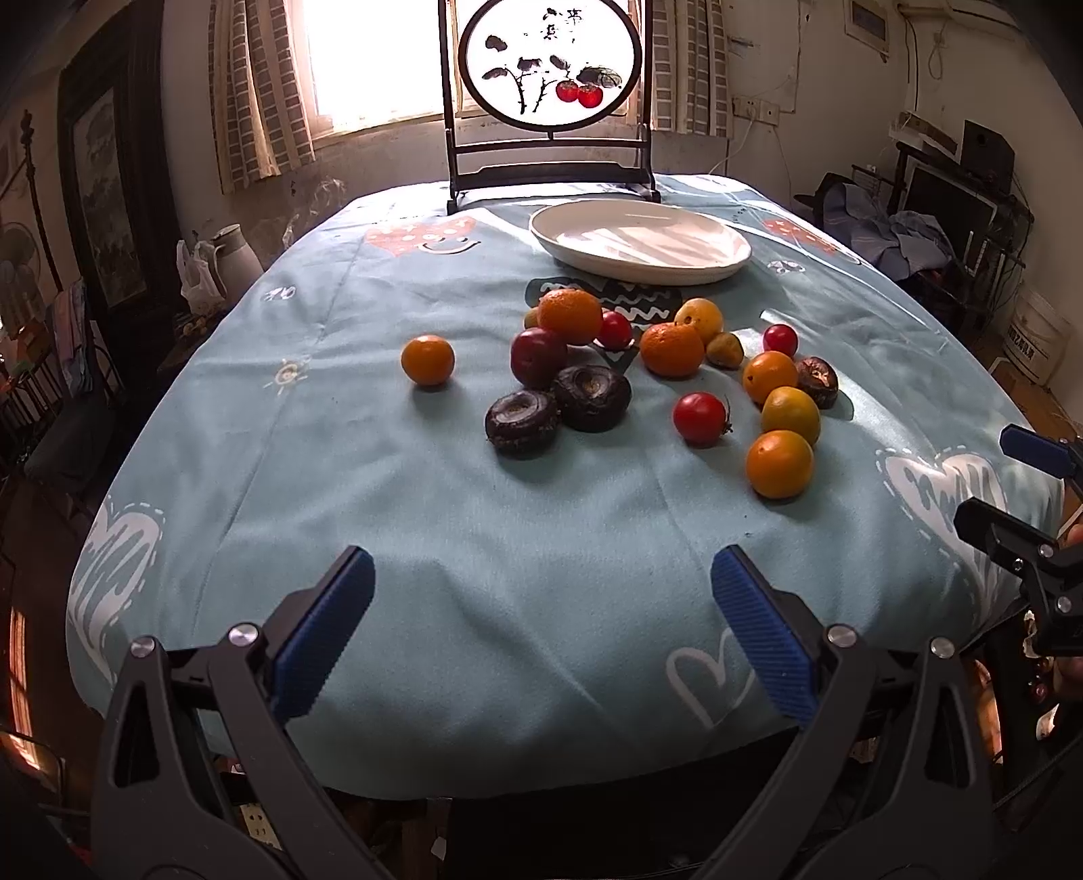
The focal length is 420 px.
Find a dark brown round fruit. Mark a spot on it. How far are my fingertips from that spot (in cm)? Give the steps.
Where the fingertips would meet: pixel (541, 538), depth ~ 13.1 cm
Dark brown round fruit: pixel (592, 395), depth ~ 23.9 cm
Ahead = object depth - fingertip depth = 23.9 - 13.1 = 10.8 cm
Right of the fingertips ~ 3.0 cm
Down from the fingertips ~ -5.4 cm
Straight-line distance = sqrt(ahead**2 + right**2 + down**2) = sqrt(10.8**2 + 3.0**2 + (-5.4)**2) = 12.4 cm
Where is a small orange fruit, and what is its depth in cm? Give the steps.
Pixel: (426, 359)
Edge pixels: (427, 335), (427, 386)
Apparent size = 386 - 335 = 51 px
Real size ~ 3.4 cm
Distance from the camera = focal length * real size / apparent size = 420 * 3.4 / 51 = 28.0 cm
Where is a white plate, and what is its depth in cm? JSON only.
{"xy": [626, 239], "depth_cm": 46.6}
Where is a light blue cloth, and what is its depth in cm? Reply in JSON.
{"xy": [543, 637], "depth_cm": 14.5}
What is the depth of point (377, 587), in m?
0.17
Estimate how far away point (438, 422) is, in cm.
25.5
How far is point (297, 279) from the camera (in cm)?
41.8
